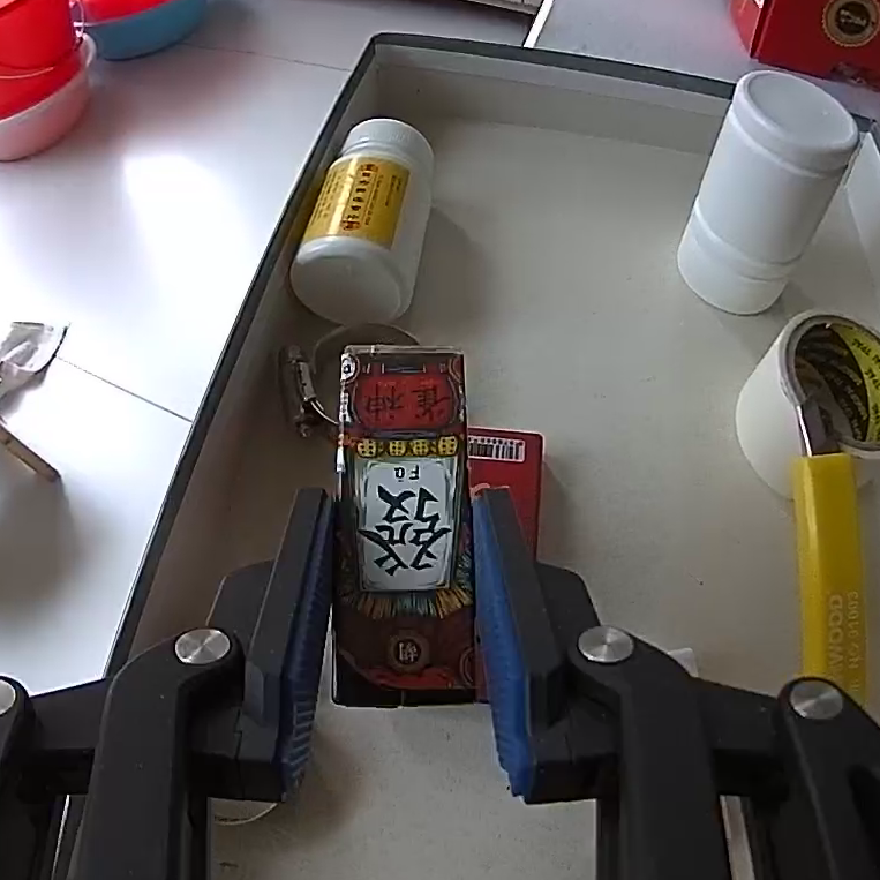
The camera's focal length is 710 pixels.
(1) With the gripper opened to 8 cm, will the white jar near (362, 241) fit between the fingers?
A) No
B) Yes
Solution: B
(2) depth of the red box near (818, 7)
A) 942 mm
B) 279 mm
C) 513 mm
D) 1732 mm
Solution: B
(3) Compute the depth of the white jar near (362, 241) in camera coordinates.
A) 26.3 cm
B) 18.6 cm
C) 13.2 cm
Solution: B
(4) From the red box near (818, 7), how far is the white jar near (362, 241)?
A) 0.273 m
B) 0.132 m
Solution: A
